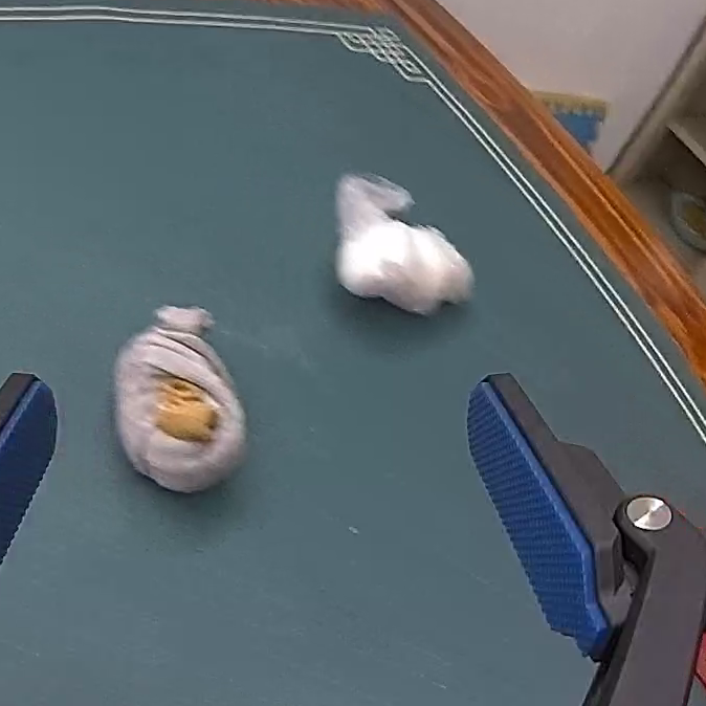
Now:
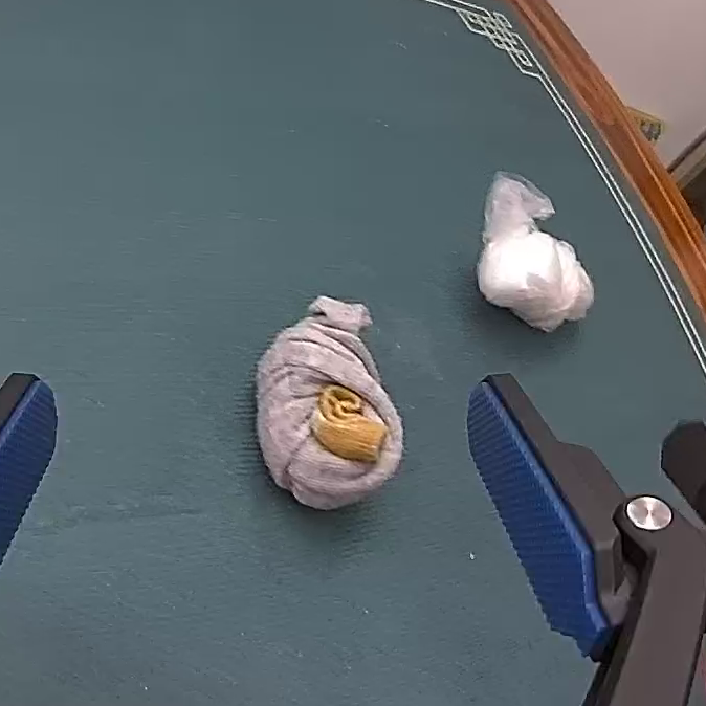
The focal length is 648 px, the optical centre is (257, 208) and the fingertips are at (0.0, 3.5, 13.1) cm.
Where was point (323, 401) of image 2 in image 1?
[164, 393]
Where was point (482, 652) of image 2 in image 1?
[366, 619]
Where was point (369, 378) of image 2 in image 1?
[206, 370]
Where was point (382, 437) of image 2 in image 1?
[217, 418]
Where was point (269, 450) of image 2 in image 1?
[126, 442]
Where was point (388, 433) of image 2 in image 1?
[224, 414]
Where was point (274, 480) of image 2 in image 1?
[135, 467]
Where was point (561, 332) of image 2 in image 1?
[444, 314]
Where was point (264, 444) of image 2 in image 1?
[122, 437]
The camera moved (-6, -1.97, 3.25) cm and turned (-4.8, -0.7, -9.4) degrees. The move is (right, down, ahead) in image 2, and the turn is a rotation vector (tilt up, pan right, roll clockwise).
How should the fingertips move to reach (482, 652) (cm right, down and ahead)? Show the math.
Match in image 1: (366, 619)
Lens distortion: too large to triangulate
Estimated depth ~ 18.5 cm
Right of the camera ~ 8.2 cm
Down from the camera ~ 16.2 cm
From the fingertips = (right, down, depth) - fingertips = (8.2, 16.2, 18.5) - (0.0, 3.5, 13.1) = (8.2, 12.7, 5.4) cm
Between the fingers? no
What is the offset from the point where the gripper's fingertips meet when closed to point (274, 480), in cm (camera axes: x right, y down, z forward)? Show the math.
Match in image 1: (135, 467)
Lens distortion: too large to triangulate
Estimated depth ~ 19.3 cm
Right of the camera ~ 0.5 cm
Down from the camera ~ 8.6 cm
From the fingertips = (right, down, depth) - fingertips = (0.5, 8.6, 19.3) - (0.0, 3.5, 13.1) = (0.5, 5.1, 6.2) cm
Between the fingers? no
